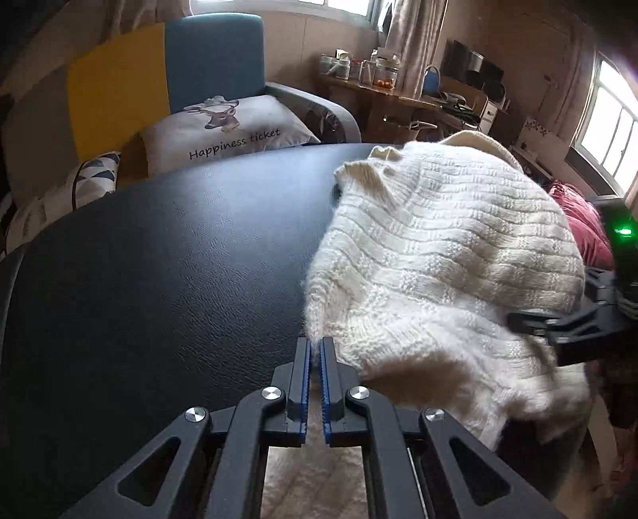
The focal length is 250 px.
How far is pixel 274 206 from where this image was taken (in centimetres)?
23.9

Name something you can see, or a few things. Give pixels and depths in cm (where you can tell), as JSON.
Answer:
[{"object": "patterned cushion", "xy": [91, 175]}, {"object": "cream knitted sweater", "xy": [443, 256]}, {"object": "deer-print pillow", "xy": [223, 128], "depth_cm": 58.6}, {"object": "cluttered wooden desk", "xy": [398, 100]}, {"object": "black leather-topped table", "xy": [168, 256], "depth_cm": 18.2}]

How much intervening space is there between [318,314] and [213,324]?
0.237 feet

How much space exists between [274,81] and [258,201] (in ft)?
3.97

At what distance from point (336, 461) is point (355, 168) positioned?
0.805ft

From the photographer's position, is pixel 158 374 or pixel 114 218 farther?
pixel 114 218

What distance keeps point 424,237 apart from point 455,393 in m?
0.12

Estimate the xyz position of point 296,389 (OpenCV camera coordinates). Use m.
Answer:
(-0.007, 0.040, 0.083)

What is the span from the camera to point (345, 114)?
0.57m

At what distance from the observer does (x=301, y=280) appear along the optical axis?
18.8 centimetres

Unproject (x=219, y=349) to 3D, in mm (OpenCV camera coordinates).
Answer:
(-61, 45, 145)

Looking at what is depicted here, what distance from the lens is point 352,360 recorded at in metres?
0.13

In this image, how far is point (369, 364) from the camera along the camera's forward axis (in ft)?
0.41

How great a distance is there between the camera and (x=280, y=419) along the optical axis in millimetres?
71

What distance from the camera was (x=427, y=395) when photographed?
123 mm

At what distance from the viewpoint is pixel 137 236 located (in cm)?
19.0

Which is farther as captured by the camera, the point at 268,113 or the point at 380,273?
the point at 268,113

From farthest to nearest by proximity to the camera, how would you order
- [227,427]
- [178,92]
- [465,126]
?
[465,126], [178,92], [227,427]
